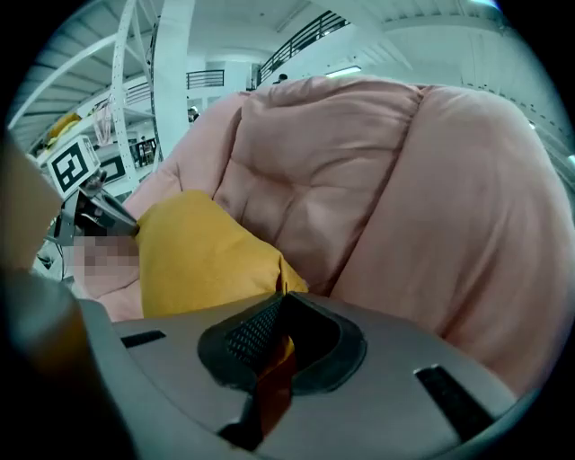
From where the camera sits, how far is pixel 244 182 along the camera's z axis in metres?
0.268

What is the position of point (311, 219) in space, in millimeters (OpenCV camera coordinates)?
(30, -9, 178)

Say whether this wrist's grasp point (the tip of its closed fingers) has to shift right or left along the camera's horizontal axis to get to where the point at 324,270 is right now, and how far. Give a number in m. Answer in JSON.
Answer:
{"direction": "right", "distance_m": 0.052}

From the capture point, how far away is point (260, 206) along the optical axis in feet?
0.794

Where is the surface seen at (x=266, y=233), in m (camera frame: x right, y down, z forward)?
(-0.038, 0.011, 0.230)

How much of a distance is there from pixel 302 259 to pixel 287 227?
5.2 centimetres

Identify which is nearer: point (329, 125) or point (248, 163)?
point (329, 125)

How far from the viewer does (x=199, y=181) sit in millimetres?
297

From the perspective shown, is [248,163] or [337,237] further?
[248,163]

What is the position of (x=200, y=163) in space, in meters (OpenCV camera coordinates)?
(-0.219, -0.157, 0.287)

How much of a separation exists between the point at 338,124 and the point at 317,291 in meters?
0.219

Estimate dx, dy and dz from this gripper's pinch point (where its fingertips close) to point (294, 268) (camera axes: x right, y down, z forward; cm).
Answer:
(1.5, 0.5, 7.8)

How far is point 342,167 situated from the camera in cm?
15.7

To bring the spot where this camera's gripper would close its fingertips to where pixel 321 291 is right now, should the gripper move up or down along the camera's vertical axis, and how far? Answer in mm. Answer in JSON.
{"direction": "down", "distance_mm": 30}

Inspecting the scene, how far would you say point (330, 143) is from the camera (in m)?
0.157

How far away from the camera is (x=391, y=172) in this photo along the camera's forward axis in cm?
13.3

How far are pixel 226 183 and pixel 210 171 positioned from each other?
70mm

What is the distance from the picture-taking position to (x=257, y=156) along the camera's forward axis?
23.8 centimetres

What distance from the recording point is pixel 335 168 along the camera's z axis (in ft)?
0.533

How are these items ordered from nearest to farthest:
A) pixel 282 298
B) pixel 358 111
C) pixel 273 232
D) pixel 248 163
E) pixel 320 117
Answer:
pixel 282 298 → pixel 358 111 → pixel 320 117 → pixel 273 232 → pixel 248 163

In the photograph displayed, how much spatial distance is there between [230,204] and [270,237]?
5.08 inches

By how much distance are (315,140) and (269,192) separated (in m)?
0.115

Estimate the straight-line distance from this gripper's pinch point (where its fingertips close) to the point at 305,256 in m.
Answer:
0.076

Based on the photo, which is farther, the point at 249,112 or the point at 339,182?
the point at 249,112

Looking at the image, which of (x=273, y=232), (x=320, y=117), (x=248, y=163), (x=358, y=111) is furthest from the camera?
(x=248, y=163)

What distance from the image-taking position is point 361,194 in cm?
14.6

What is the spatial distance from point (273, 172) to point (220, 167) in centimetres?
17.7
